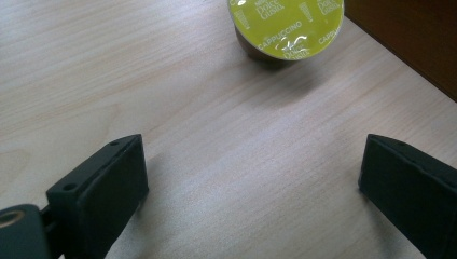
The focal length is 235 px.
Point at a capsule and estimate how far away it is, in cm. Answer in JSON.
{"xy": [286, 25], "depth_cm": 10.3}
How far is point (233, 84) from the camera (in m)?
0.127
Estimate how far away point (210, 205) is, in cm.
10.0
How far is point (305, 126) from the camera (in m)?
0.116
